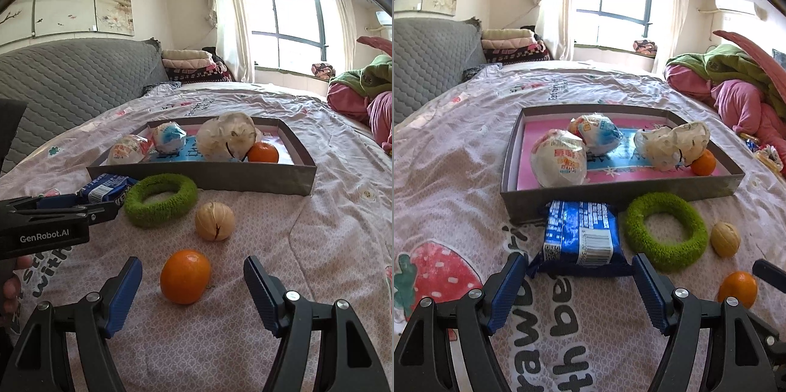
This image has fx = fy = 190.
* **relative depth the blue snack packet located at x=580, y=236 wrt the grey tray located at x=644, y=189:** -0.042 m.
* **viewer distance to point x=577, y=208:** 0.138 m.
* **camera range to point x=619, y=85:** 0.573 m.
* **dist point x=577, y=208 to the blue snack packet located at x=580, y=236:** 0.027 m.
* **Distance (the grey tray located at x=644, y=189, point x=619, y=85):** 0.570 m.
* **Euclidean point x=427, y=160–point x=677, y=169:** 0.359 m.
